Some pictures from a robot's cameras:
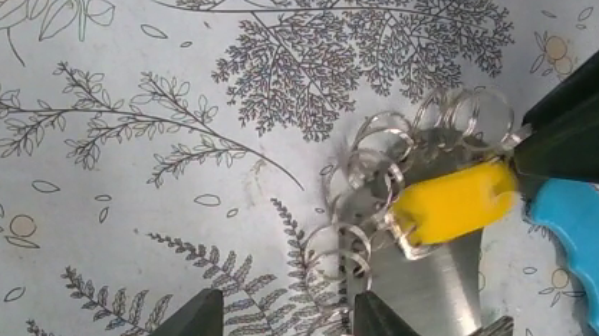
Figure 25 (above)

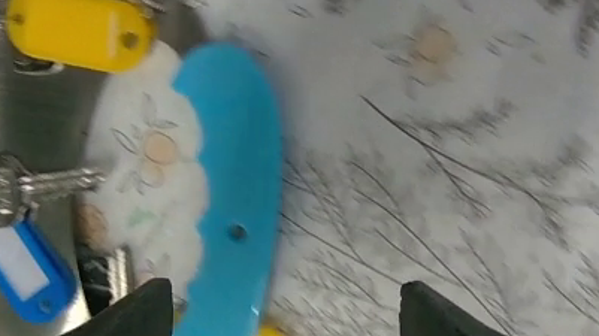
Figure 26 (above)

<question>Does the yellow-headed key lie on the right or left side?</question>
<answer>Left.</answer>
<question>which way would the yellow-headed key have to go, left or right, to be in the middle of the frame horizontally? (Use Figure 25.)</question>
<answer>Left.</answer>
